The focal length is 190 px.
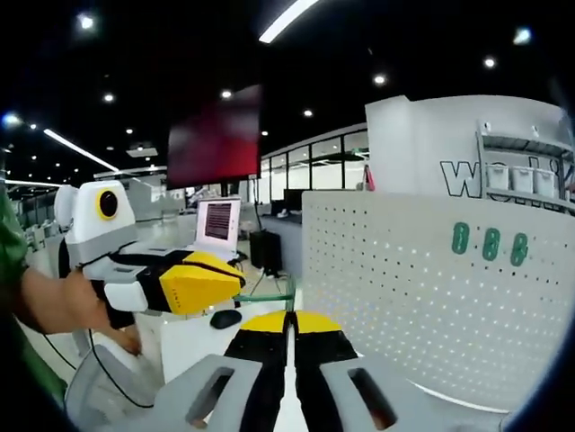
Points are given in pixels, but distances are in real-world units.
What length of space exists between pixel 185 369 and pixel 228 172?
2.041 ft

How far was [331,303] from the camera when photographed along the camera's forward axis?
424 mm

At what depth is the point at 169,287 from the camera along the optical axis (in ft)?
0.291

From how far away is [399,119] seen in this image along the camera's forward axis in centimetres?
204.1

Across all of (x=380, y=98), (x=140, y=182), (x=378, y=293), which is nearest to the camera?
(x=378, y=293)

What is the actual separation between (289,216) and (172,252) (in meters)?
2.709

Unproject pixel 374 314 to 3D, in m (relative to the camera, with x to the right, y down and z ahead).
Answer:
(0.167, 0.183, 0.321)

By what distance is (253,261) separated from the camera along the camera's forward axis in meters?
2.884

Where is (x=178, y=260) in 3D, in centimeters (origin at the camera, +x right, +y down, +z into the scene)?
(-8.5, 2.9, 12.4)

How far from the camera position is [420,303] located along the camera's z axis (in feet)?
0.783

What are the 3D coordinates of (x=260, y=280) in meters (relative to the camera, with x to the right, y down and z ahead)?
(-0.397, 0.750, 2.377)

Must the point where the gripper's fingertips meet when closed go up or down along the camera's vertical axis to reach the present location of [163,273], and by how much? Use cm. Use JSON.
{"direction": "up", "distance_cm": 2.5}

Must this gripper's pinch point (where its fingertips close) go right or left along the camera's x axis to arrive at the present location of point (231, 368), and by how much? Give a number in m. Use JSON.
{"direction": "left", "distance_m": 0.032}

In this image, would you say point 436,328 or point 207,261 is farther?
point 436,328

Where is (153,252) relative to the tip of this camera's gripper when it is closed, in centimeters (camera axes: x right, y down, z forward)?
(-12.8, -3.0, 0.2)

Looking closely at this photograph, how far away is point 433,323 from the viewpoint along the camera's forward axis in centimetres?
21.3

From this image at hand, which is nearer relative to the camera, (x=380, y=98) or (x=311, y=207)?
(x=311, y=207)

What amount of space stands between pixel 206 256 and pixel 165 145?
18.320ft

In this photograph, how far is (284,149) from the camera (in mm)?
5235

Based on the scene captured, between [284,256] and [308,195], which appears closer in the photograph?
[308,195]

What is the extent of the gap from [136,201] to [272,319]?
6.733 metres

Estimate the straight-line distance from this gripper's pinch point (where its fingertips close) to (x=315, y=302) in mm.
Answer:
387

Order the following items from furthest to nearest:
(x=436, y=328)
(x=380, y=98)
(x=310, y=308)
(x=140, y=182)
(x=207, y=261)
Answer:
(x=140, y=182) > (x=380, y=98) > (x=310, y=308) > (x=436, y=328) > (x=207, y=261)

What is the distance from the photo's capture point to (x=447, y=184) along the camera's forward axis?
5.898 feet

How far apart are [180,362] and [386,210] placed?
55.2 cm

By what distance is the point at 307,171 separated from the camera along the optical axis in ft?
15.536

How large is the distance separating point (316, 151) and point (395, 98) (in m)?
2.598
